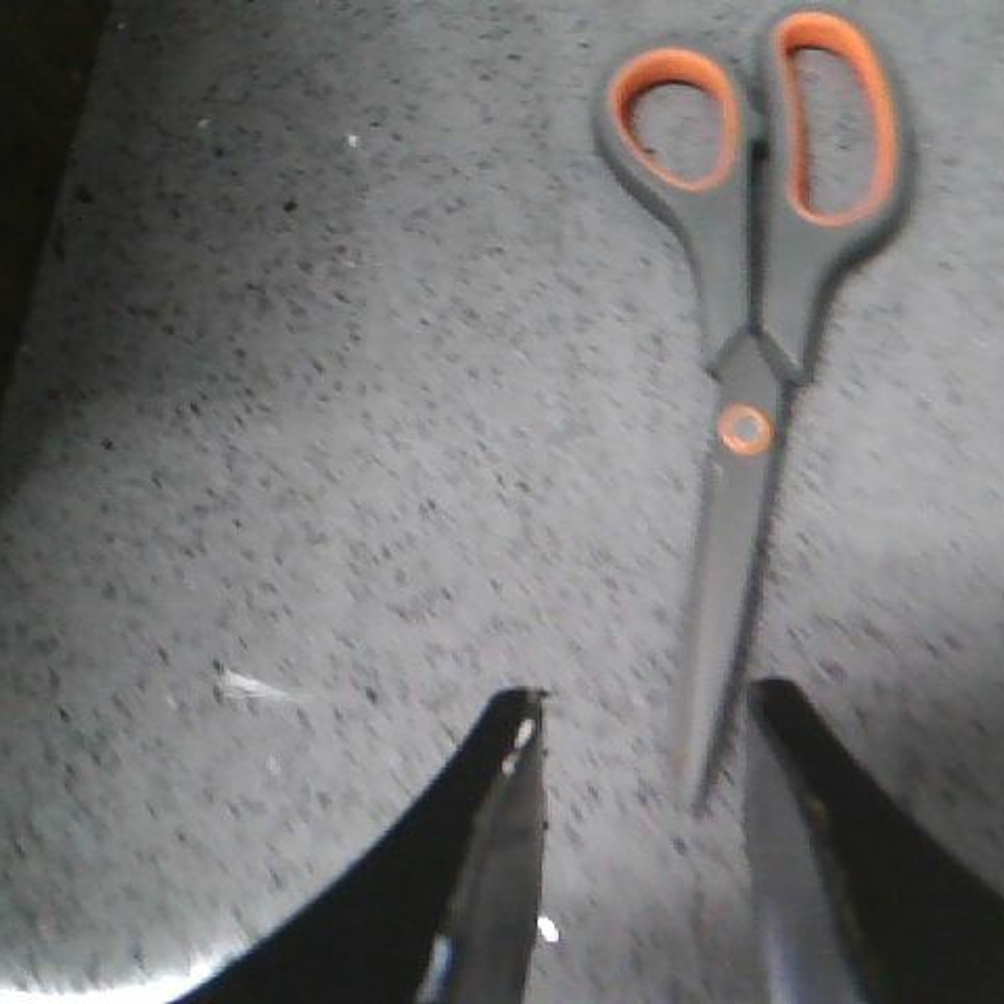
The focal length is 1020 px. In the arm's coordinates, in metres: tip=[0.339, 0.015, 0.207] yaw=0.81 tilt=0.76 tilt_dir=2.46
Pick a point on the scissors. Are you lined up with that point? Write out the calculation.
Scissors: pixel (770, 256)
Going straight down, the gripper lands at: (686, 822)
Gap right in the picture ≈ 0.027 m
Gap up in the picture ≈ 0.125 m
Picture right, in the arm's axes = (cos(yaw), sin(yaw)) = (cos(0.81), sin(0.81)) = (0.689, 0.724)
Picture up, in the arm's axes = (-sin(yaw), cos(yaw)) = (-0.724, 0.689)
Move = gap right × picture right + gap up × picture up = 0.027 × (0.689, 0.724) + 0.125 × (-0.724, 0.689) = (-0.072, 0.106) m
Target = tip + move = (0.339, 0.015) + (-0.072, 0.106) = (0.267, 0.121) m
Distance to move = √((-0.072)² + 0.106²) = 0.128 m
Lined up (within 0.02 m)? 0.128 ≥ 0.02, so no
